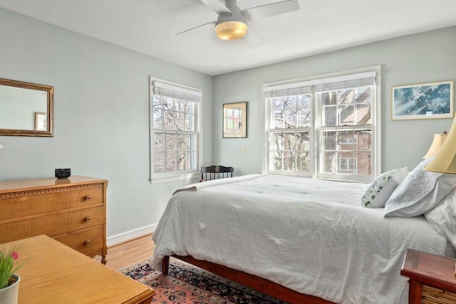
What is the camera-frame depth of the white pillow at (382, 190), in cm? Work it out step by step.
Edges: (362, 206), (406, 167)
Actual span parallel to the image plane: about 39.7 cm
Apparent span = sqrt((406 - 362)^2 + (206 - 167)^2) = 59 px
Focal length: about 280 px
Depth = focal length * actual span / apparent span = 280 * 39.7 / 59 = 188.4 cm
